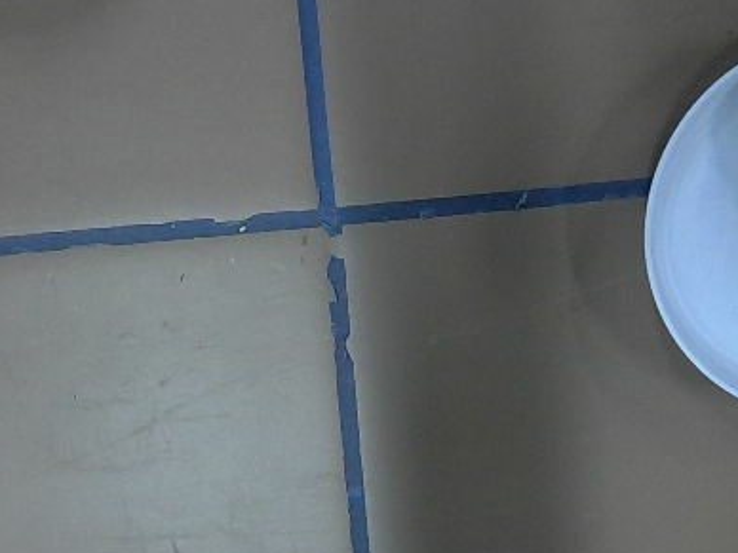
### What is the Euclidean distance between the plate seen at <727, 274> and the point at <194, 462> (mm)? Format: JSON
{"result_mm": 311}

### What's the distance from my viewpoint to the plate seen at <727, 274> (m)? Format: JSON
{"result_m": 0.484}

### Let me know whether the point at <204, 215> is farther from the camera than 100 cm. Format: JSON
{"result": false}

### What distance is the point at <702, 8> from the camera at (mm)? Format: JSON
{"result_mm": 477}

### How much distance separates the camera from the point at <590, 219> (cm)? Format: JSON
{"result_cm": 48.4}

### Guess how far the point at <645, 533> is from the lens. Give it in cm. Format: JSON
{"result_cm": 49.8}

